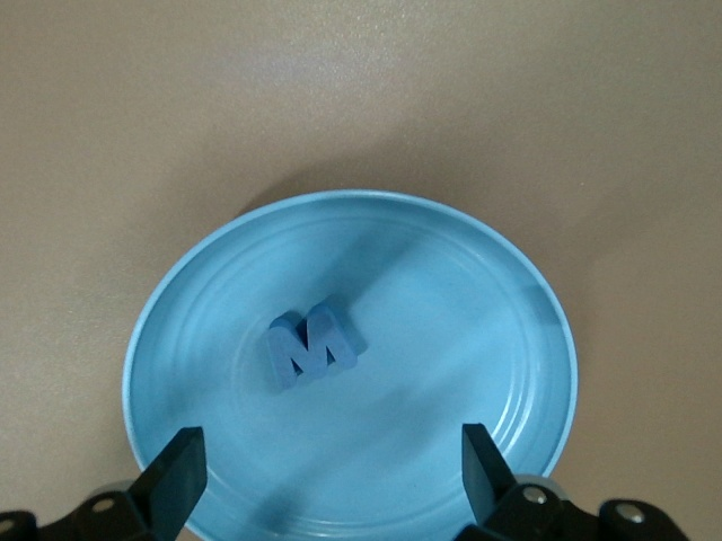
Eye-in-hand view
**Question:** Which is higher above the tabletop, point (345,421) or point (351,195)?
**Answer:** point (351,195)

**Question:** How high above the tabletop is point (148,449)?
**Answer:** about 2.2 cm

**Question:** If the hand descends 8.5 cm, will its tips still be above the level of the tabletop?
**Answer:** no

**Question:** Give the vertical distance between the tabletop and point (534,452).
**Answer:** about 1.9 cm

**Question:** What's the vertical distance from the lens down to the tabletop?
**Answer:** about 18.8 cm

